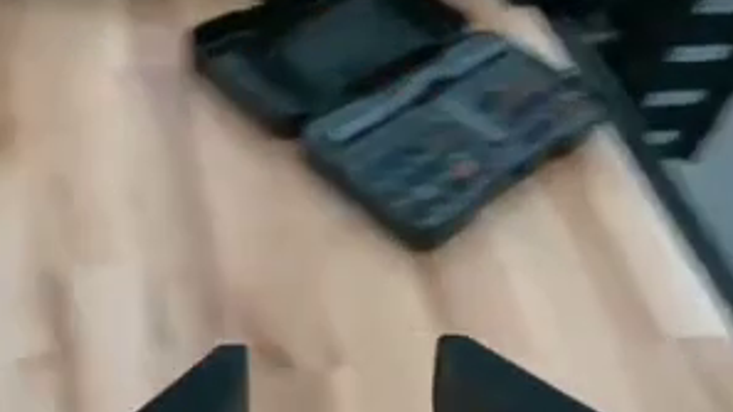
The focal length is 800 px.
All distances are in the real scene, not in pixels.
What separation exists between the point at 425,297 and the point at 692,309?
0.126 meters

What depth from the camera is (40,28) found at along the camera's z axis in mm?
455

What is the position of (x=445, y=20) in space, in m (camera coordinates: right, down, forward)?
(0.047, -0.113, 0.502)

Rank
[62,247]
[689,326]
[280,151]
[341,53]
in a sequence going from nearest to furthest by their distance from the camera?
[62,247], [689,326], [280,151], [341,53]

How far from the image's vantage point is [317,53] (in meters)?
0.465

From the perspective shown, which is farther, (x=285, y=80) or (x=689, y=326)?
(x=285, y=80)

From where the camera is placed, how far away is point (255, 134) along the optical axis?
422mm

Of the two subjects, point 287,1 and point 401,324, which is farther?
point 287,1

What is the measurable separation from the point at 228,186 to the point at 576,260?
0.173 m

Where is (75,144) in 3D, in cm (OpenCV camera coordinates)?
(-14.9, -3.2, 39.7)

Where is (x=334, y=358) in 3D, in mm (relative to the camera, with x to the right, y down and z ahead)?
(-14, 65, 336)

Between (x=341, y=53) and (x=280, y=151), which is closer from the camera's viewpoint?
(x=280, y=151)

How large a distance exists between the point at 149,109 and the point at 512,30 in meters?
0.241

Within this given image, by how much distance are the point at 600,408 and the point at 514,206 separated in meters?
0.115

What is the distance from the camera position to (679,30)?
0.636 metres

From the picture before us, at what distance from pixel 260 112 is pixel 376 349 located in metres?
0.148

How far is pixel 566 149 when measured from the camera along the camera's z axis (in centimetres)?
44.6

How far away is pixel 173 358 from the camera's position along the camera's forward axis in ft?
1.057

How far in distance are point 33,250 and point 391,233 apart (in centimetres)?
16.6

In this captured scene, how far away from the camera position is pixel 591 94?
463 mm

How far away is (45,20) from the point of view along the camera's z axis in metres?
0.461

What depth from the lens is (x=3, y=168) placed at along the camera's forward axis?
377mm

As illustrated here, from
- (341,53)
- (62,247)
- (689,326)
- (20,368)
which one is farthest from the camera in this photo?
(341,53)
